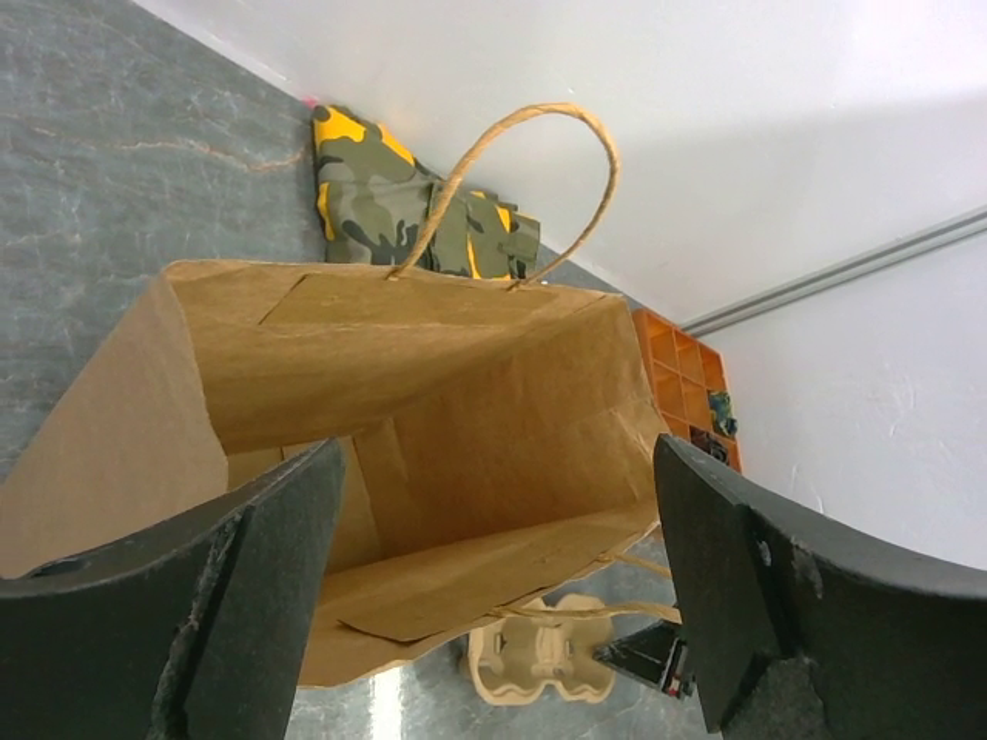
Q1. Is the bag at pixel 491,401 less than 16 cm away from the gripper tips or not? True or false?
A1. False

